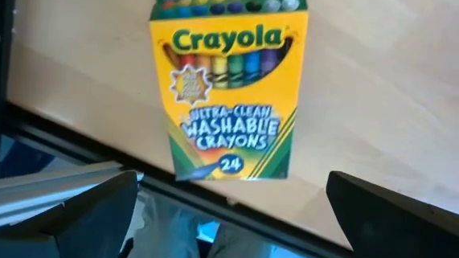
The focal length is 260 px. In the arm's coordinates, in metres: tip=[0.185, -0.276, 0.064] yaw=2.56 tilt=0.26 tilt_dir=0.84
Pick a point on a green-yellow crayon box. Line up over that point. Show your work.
Green-yellow crayon box: pixel (225, 87)
Going straight down, the gripper lands at: (225, 126)
Gap right in the picture ~ 0.000 m
Gap up in the picture ~ 0.022 m
Picture right, in the arm's axes = (cos(yaw), sin(yaw)) = (cos(2.56), sin(2.56)) = (-0.836, 0.549)
Picture up, in the arm's axes = (-sin(yaw), cos(yaw)) = (-0.549, -0.836)
Move = gap right * picture right + gap up * picture up = 0.000 * (-0.836, 0.549) + 0.022 * (-0.549, -0.836) = (-0.012, -0.018) m
Target = tip + move = (0.185, -0.276) + (-0.012, -0.018) = (0.173, -0.294) m
Length of the move = sqrt((-0.012)**2 + (-0.018)**2) = 0.022 m
Lined up to begin with (within 0.02 m)? 0.022 >= 0.02, so no
